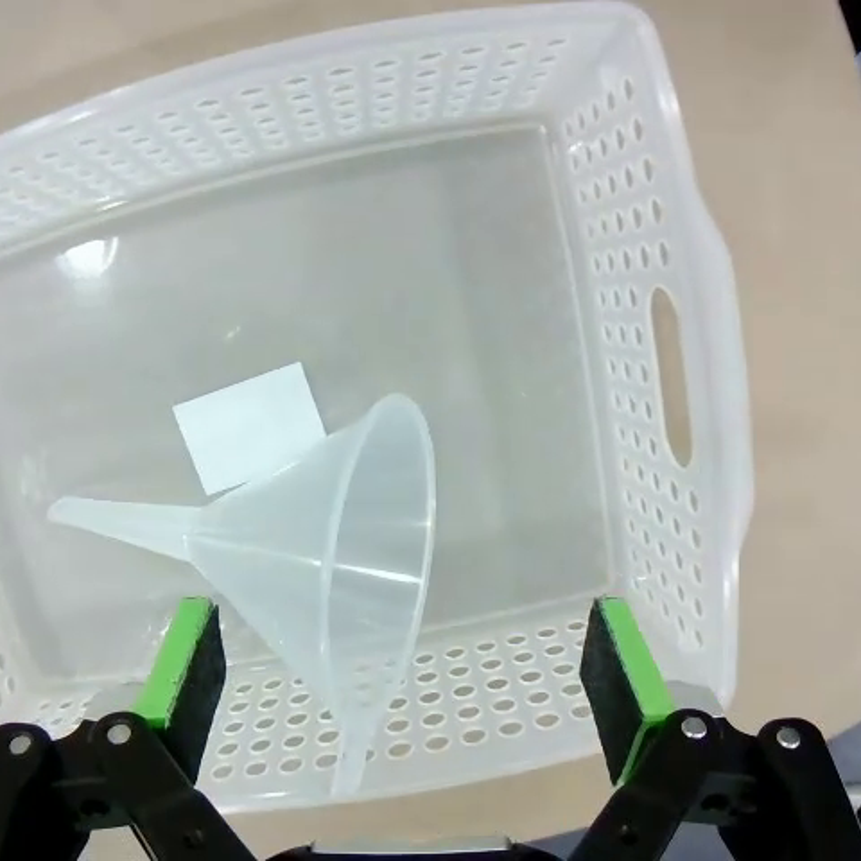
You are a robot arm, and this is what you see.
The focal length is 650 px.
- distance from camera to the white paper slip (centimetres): 23.6
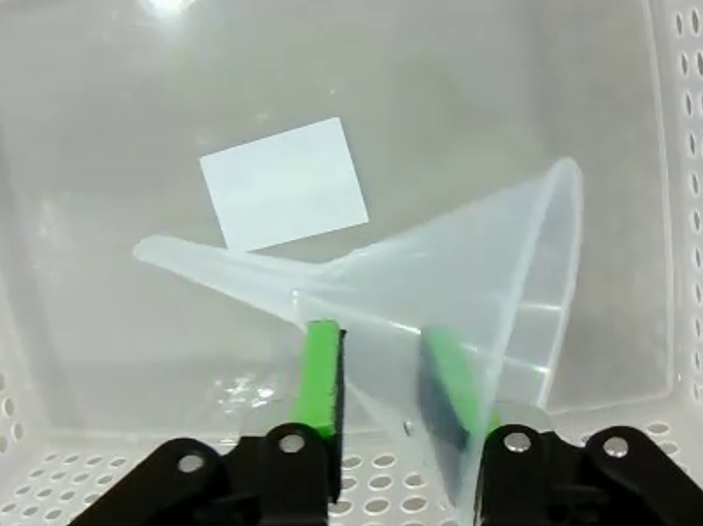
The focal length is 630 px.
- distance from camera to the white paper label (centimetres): 21.2
